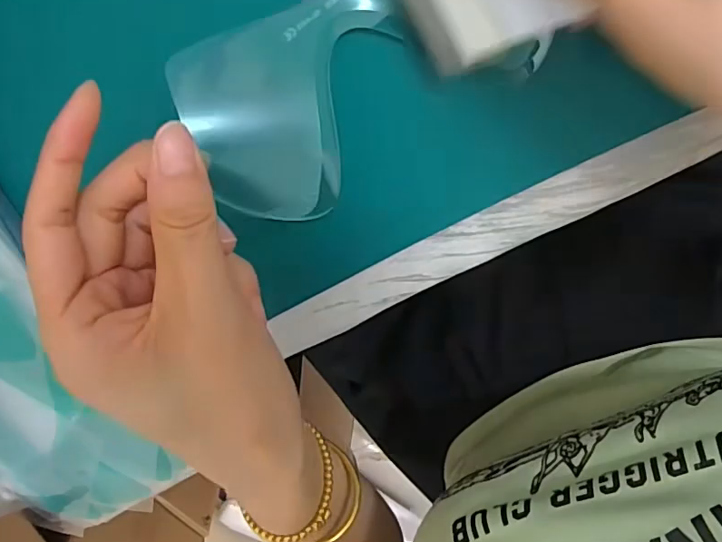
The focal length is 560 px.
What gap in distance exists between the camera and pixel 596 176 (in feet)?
0.667

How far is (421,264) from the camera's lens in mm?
229

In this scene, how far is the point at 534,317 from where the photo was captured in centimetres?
31.3

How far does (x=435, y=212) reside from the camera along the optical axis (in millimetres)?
219

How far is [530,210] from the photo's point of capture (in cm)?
21.2

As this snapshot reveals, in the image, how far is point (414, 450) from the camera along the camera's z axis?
0.396 metres

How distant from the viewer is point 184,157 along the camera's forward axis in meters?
0.153

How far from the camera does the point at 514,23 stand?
0.152 meters

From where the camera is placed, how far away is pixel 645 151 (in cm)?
19.6
